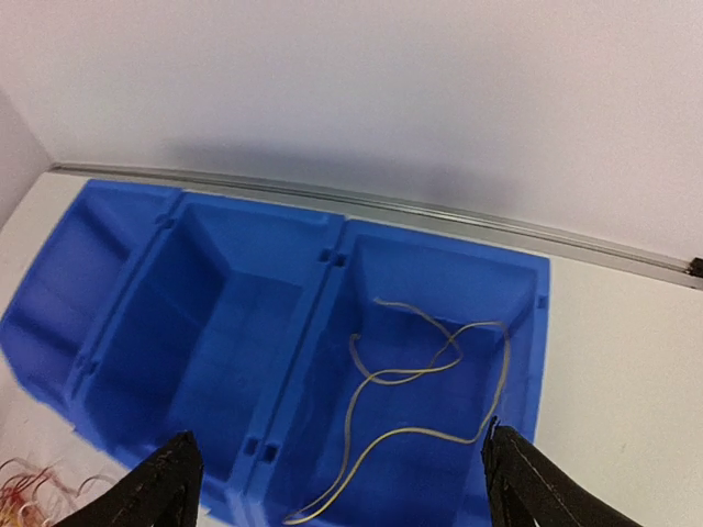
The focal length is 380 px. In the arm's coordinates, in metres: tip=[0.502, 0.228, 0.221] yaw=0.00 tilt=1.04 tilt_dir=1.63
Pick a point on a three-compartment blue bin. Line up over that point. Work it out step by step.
Three-compartment blue bin: at (205, 317)
Going straight down, the gripper lands at: (368, 473)
Gap right in the image ≈ -0.158 m
Gap up in the image ≈ 0.148 m
Image right, in the arm's axes = (cos(yaw), sin(yaw)) = (cos(0.00), sin(0.00)) = (1.000, 0.000)
Image up, in the arm's axes = (-sin(yaw), cos(yaw)) = (0.000, 1.000)
Move = gap right × image right + gap up × image up = -0.158 × (1.000, 0.000) + 0.148 × (0.000, 1.000) = (-0.158, 0.148) m
Goal = tip + move = (0.502, 0.228) + (-0.158, 0.148) = (0.344, 0.376) m
Length of the move = √((-0.158)² + 0.148²) = 0.216 m
Lined up to begin with (within 0.02 m)? 0.216 ≥ 0.02, so no
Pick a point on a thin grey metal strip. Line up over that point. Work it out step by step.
Thin grey metal strip: at (491, 230)
Going straight down, the gripper lands at: (368, 473)
Gap right in the image ≈ 0.154 m
Gap up in the image ≈ 0.251 m
Image right, in the arm's axes = (cos(yaw), sin(yaw)) = (cos(0.00), sin(0.00)) = (1.000, 0.000)
Image up, in the arm's axes = (-sin(yaw), cos(yaw)) = (0.000, 1.000)
Move = gap right × image right + gap up × image up = 0.154 × (1.000, 0.000) + 0.251 × (0.000, 1.000) = (0.154, 0.251) m
Goal = tip + move = (0.502, 0.228) + (0.154, 0.251) = (0.656, 0.479) m
Length of the move = √(0.154² + 0.251²) = 0.294 m
Lined up to begin with (within 0.02 m)? 0.294 ≥ 0.02, so no
